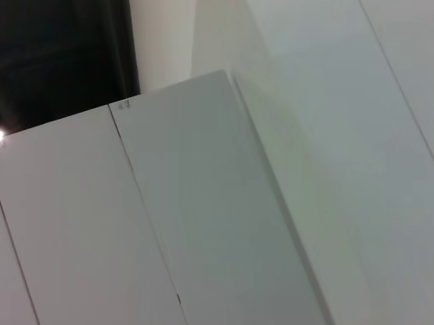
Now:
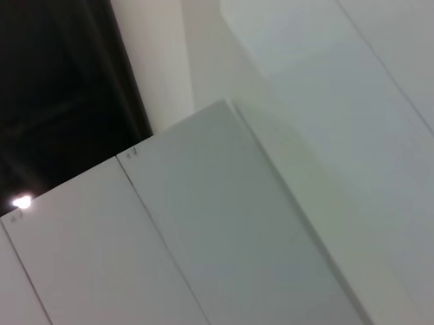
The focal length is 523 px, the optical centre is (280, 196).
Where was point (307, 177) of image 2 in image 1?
[292, 159]
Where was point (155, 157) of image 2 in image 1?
[146, 113]
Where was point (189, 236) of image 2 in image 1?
[166, 196]
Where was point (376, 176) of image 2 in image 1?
[360, 168]
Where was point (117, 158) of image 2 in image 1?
[109, 107]
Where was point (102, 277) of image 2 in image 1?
[74, 220]
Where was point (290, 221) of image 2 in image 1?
[267, 199]
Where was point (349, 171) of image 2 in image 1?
[335, 159]
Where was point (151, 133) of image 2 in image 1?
[138, 91]
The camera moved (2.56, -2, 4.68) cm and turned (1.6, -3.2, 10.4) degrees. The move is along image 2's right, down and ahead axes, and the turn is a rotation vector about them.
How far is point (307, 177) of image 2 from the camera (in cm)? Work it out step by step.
Same point in image 1: (292, 159)
Lens distortion: small
Corrected for the turn = (292, 159) rotated by (-1.6, 3.2, -10.4) degrees = (316, 169)
Parallax in x = 316 - 307 = 9 px, too small to triangulate
Depth by eye ~ 129.5 cm
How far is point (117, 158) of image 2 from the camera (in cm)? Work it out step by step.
Same point in image 1: (109, 107)
Lens distortion: small
Corrected for the turn = (109, 107) rotated by (-1.6, 3.2, -10.4) degrees = (130, 152)
Parallax in x = 130 - 117 = 13 px
Pixels from centre = 130 - 280 = -150 px
Depth = (focal length * move right - pixels from centre * move ahead) / parallax = (523 * 2.56 - (-150) * 4.68) / 13 = (1338.88 - (-702)) / 13 = 2040.88 / 13 = 157.0 cm
